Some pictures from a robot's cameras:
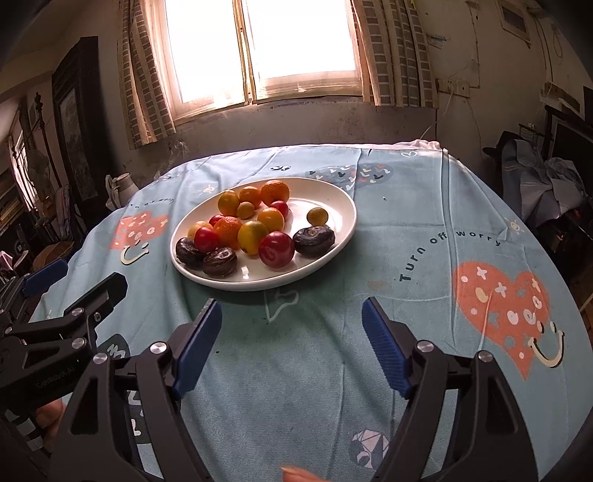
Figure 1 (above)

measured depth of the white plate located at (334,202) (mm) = 332
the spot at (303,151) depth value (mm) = 589
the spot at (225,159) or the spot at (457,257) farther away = spot at (225,159)
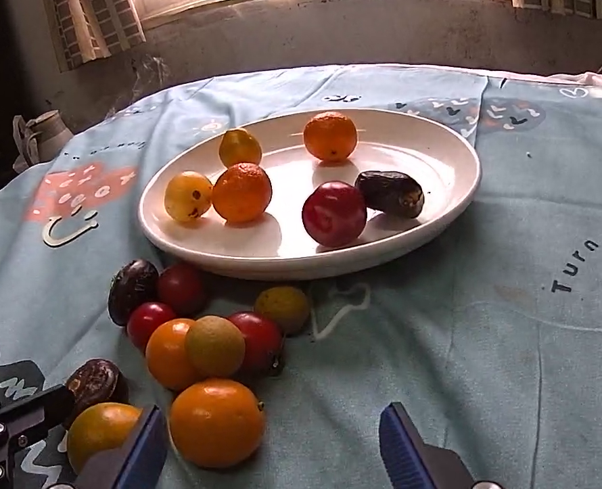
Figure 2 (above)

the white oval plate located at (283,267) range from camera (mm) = 206
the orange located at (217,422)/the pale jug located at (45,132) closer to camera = orange
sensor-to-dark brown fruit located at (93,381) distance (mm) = 178
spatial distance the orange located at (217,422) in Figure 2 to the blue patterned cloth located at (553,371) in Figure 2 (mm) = 150
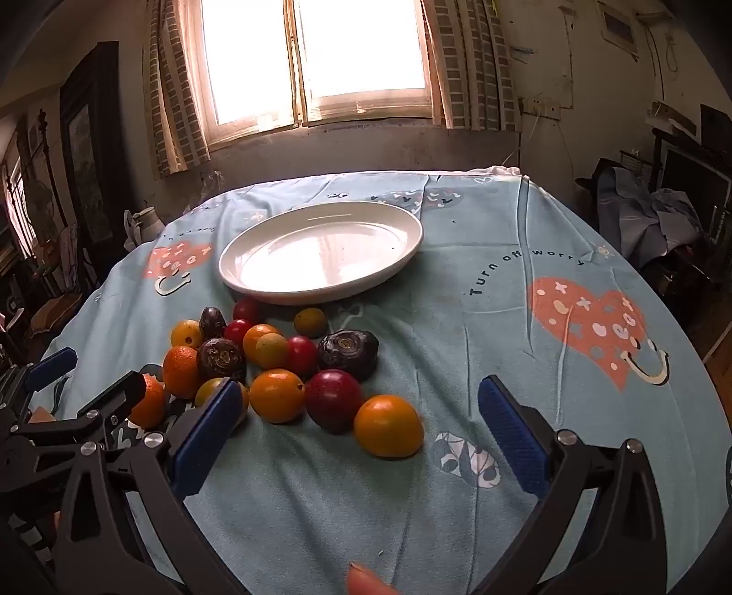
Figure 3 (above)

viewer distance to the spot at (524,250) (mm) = 299
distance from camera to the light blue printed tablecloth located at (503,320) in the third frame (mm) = 224
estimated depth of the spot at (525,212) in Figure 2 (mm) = 261
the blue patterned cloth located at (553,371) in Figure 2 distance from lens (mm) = 160
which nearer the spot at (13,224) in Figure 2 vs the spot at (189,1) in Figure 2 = spot at (13,224) in Figure 2
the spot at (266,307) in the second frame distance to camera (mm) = 210
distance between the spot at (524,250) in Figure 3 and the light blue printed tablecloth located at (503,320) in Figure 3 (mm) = 131
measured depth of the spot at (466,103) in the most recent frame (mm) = 723
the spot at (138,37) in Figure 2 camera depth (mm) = 1076
